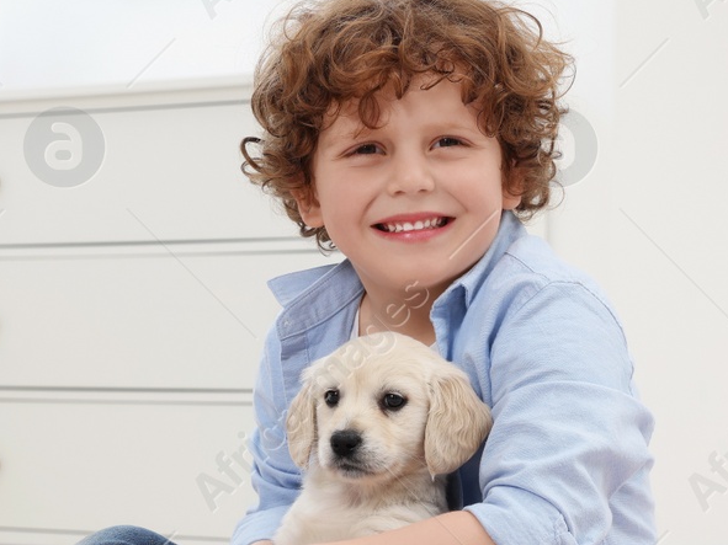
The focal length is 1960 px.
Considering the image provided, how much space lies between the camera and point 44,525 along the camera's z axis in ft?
11.5

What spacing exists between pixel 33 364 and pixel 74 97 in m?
0.49

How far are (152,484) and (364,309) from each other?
1942mm

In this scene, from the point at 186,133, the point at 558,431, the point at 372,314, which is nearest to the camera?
the point at 558,431

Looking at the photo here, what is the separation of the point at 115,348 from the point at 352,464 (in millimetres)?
2194

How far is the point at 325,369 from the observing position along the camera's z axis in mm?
1353

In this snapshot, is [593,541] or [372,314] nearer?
[593,541]

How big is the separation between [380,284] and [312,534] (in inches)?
8.3

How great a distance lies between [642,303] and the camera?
3.46 m

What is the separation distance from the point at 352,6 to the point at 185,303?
193 cm

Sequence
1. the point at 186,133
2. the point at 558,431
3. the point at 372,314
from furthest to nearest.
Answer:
the point at 186,133
the point at 372,314
the point at 558,431

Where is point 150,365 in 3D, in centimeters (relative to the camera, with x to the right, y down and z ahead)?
(-37, 16, 341)

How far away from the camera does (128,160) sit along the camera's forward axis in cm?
342

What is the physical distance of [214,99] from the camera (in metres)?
3.34

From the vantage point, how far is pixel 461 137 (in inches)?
56.5

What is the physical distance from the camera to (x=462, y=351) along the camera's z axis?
1.37 metres

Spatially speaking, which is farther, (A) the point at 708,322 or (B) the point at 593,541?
(A) the point at 708,322

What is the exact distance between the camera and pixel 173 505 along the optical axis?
3355 millimetres

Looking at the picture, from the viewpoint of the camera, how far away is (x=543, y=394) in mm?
1277

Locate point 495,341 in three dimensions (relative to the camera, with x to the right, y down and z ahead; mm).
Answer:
(91, 48, 1353)

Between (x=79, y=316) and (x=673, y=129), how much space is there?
3.66 ft

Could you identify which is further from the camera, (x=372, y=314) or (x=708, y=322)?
(x=708, y=322)

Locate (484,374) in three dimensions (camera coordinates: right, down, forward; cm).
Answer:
(8, 7, 136)
